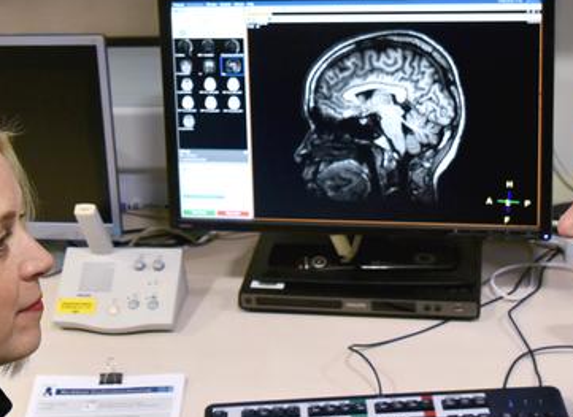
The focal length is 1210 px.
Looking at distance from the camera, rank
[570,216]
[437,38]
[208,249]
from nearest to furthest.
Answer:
[570,216], [437,38], [208,249]

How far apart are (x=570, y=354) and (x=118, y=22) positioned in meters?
1.12

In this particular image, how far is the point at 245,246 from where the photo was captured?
82.0 inches

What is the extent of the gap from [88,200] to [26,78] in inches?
8.8

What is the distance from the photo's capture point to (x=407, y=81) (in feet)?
5.85

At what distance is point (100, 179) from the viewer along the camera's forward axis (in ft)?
6.56

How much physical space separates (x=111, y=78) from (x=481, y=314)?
0.85 m

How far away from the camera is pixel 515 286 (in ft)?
6.24

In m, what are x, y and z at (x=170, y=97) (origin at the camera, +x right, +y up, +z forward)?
(-0.18, 0.17, 1.87)

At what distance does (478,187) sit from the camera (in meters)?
1.81

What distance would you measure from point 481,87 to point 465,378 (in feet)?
1.39

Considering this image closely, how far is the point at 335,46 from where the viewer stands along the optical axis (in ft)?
5.88

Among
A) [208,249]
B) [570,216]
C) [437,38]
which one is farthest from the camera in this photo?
[208,249]

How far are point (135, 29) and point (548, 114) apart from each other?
3.03 feet

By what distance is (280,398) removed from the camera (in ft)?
5.39

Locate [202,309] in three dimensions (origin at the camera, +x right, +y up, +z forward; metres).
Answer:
(-0.13, -0.16, 1.90)

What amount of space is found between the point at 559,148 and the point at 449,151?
1.27 ft

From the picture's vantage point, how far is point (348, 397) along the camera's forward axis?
1.59 metres

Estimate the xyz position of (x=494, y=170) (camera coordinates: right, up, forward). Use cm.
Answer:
(31, 6, 179)

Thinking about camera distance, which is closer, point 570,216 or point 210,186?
point 570,216

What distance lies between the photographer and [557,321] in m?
1.80

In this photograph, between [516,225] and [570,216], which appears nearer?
[570,216]
